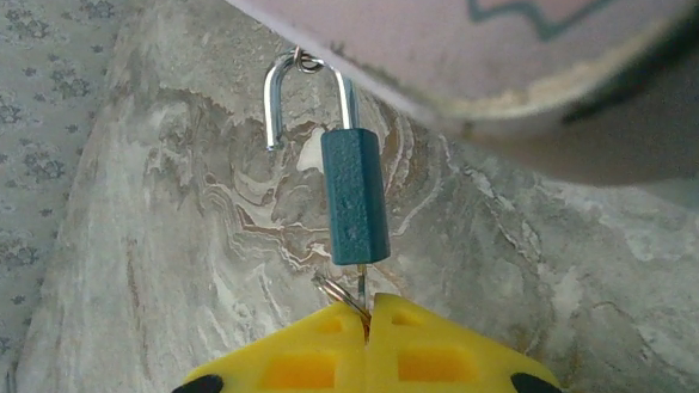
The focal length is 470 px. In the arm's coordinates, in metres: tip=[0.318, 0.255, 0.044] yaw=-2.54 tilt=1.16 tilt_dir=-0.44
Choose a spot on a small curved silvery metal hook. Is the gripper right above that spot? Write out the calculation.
Small curved silvery metal hook: pixel (348, 99)
Where the gripper would land: (456, 331)
Offset right in the image ≈ 0.012 m, ignoring height (the point only appears left of the landing spot because of the viewpoint)
Offset up in the image ≈ 0.041 m
Image right, in the arm's axes = (cos(yaw), sin(yaw)) = (cos(-2.54), sin(-2.54)) = (-0.824, -0.566)
Image up, in the arm's axes = (-sin(yaw), cos(yaw)) = (0.566, -0.824)
Move = offset right × image right + offset up × image up = 0.012 × (-0.824, -0.566) + 0.041 × (0.566, -0.824) = (0.013, -0.041) m
New position = tip + move = (0.318, 0.255) + (0.013, -0.041) = (0.331, 0.214) m
Length of the move = √(0.013² + (-0.041)²) = 0.043 m
Lined up (within 0.02 m)? 0.043 ≥ 0.02, so no
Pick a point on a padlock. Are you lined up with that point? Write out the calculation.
Padlock: pixel (350, 147)
Where the gripper would land: (456, 331)
Offset right in the image ≈ 0.013 m, ignoring height (the point only appears left of the landing spot because of the viewpoint)
Offset up in the image ≈ 0.030 m
Image right, in the arm's axes = (cos(yaw), sin(yaw)) = (cos(-2.54), sin(-2.54)) = (-0.824, -0.566)
Image up, in the arm's axes = (-sin(yaw), cos(yaw)) = (0.566, -0.824)
Move = offset right × image right + offset up × image up = 0.013 × (-0.824, -0.566) + 0.030 × (0.566, -0.824) = (0.006, -0.032) m
New position = tip + move = (0.318, 0.255) + (0.006, -0.032) = (0.324, 0.223) m
Length of the move = √(0.006² + (-0.032)²) = 0.033 m
Lined up (within 0.02 m)? 0.033 ≥ 0.02, so no
